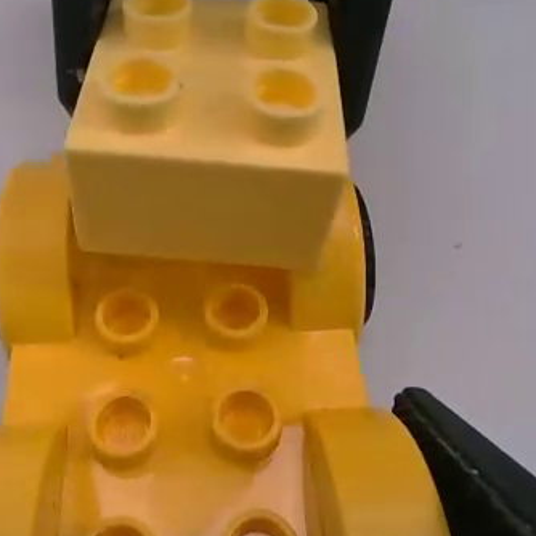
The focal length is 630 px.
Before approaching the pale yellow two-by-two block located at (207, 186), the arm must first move 0.001 meters to the right and 0.041 meters up.
